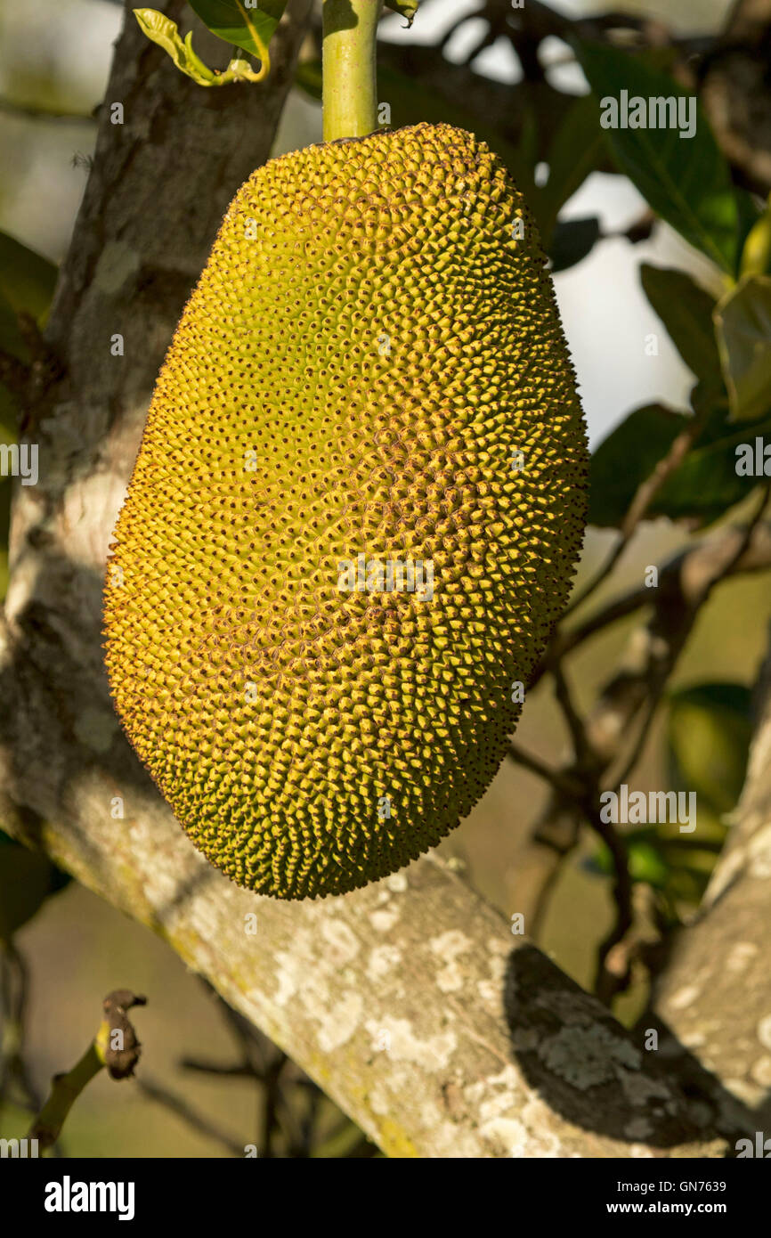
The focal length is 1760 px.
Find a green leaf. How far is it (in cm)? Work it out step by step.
Pixel: (669, 156)
Edge pixels: (596, 44), (736, 263)
Size in pixels = sqrt((736 - 596)**2 + (263 - 44)**2) = 260 px
Real size ~ 15.4 cm
Distance = focal length * real size / size in pixels = 1760 * 15.4 / 260 = 104.2 cm
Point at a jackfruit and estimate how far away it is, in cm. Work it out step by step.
Pixel: (346, 514)
Edge pixels: (285, 898), (421, 124)
Size in pixels = sqrt((421 - 285)**2 + (898 - 124)**2) = 786 px
Real size ~ 33.0 cm
Distance = focal length * real size / size in pixels = 1760 * 33.0 / 786 = 73.9 cm
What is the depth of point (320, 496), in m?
0.725
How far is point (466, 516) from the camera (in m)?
0.736
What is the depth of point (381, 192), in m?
0.753
